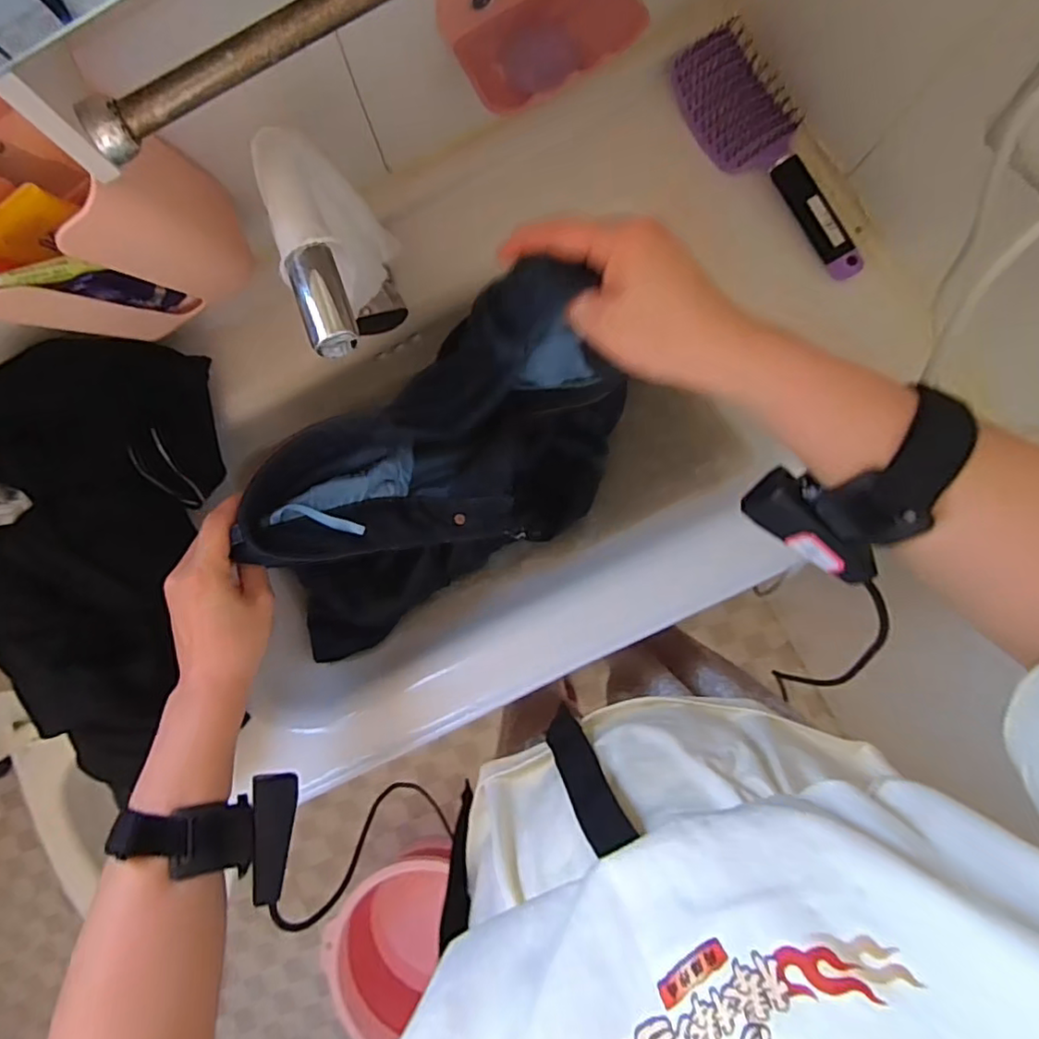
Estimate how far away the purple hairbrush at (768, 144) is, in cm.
52.6
